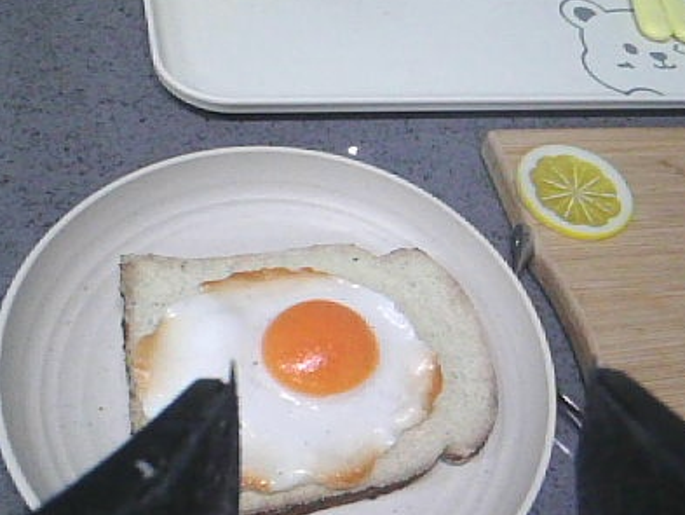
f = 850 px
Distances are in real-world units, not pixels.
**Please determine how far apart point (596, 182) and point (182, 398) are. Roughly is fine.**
33cm

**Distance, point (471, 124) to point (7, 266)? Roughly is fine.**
23cm

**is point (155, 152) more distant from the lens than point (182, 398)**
yes

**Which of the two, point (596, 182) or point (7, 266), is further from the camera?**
point (596, 182)

